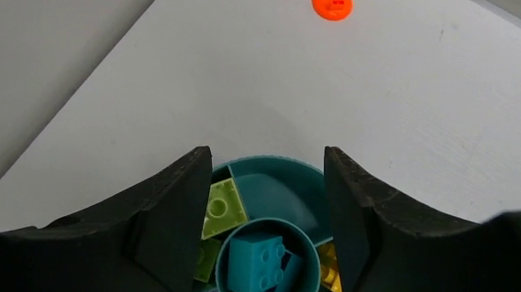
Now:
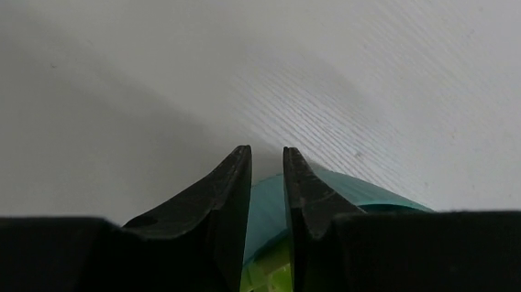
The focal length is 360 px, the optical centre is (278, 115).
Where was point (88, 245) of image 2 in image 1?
on the gripper
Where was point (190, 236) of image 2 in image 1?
on the gripper
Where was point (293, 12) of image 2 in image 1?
[254, 96]
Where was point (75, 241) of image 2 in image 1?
on the gripper
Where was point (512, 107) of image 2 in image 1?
[437, 141]
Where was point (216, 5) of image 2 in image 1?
[205, 98]
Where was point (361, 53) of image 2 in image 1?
[304, 115]
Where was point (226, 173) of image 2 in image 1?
on the gripper
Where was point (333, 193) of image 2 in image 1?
on the gripper
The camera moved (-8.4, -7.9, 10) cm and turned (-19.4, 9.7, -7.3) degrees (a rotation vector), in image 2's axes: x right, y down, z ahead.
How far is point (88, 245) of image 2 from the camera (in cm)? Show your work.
Match in image 1: it moves with the camera, so can't triangulate
Depth ≈ 3.3 cm
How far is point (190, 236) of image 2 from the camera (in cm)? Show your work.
Match in image 1: it moves with the camera, so can't triangulate
Depth ≈ 5.7 cm
